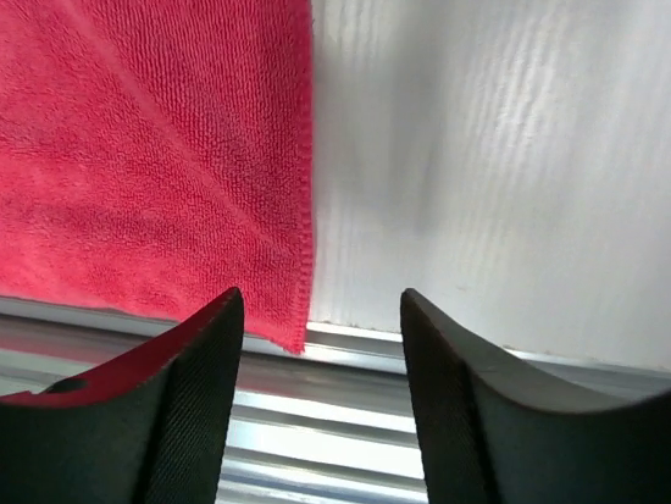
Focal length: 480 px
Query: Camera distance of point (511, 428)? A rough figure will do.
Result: ~6 centimeters
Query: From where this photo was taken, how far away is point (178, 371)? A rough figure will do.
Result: ~9 centimeters
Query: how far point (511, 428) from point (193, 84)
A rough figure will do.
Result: ~14 centimeters
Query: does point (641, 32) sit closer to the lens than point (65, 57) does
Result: yep
